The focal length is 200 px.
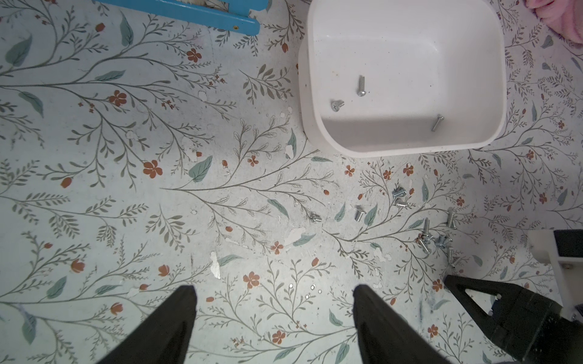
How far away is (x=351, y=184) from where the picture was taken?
0.270m

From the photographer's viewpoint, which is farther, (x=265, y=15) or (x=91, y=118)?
(x=265, y=15)

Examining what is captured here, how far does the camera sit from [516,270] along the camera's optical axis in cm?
32.9

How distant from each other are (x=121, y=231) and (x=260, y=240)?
14.8 cm

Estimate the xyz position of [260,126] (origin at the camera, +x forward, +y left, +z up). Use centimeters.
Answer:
(24.7, 2.2, 6.1)

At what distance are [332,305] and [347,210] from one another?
0.118 metres

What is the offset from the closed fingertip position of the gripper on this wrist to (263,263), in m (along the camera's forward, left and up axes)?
(0.153, 0.020, -0.044)

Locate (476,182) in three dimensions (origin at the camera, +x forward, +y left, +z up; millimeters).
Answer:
(313, -304, -3)

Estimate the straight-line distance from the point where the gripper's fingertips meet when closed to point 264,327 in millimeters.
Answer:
196

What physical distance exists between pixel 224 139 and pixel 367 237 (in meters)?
0.221

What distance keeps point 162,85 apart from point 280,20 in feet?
0.519

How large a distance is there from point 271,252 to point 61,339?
0.227 meters

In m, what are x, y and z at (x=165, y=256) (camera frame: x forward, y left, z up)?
(0.226, 0.125, -0.078)

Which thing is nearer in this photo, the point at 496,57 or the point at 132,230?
the point at 132,230

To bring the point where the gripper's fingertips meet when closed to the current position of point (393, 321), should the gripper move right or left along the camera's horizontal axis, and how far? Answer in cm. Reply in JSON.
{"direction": "right", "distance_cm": 3.8}

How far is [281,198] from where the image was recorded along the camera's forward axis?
0.829ft

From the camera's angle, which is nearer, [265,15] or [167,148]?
[167,148]

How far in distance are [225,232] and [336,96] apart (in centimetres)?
20.9

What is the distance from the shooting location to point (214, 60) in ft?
0.771

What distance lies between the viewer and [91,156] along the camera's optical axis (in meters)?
0.210

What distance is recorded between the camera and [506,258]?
32.5cm

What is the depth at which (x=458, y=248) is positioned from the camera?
30.7 centimetres

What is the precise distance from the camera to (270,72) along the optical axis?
0.249 m

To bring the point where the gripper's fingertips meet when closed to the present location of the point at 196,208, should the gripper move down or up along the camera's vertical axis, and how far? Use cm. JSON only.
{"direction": "up", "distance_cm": 2.1}

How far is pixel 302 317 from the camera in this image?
26.0 centimetres
